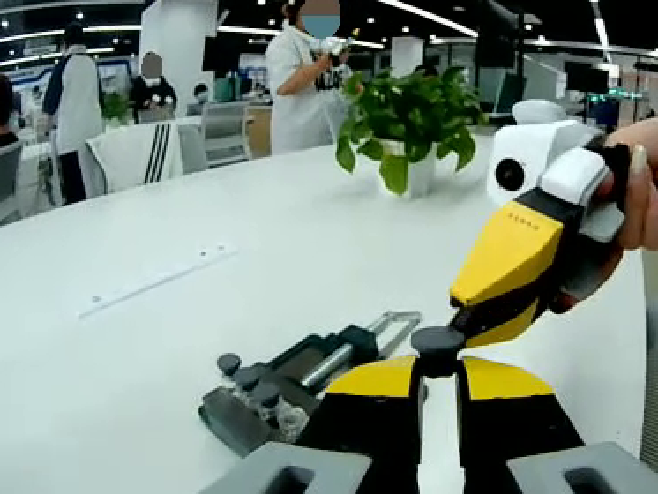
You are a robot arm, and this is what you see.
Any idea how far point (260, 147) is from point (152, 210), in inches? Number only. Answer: 144.8
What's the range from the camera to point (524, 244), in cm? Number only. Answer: 12.0
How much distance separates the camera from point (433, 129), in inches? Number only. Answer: 29.1
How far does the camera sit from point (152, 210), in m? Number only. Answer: 0.814
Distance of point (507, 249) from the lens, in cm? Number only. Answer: 12.1
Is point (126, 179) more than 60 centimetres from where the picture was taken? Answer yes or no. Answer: Yes.
